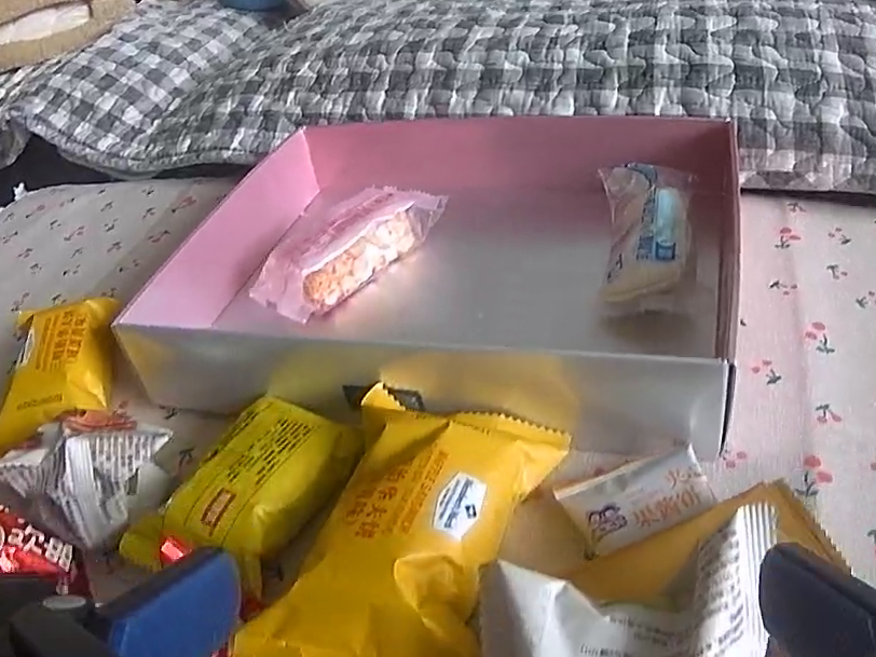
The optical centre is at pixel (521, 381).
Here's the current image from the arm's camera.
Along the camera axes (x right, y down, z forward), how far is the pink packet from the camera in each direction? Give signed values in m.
-0.088, -0.044, 0.367
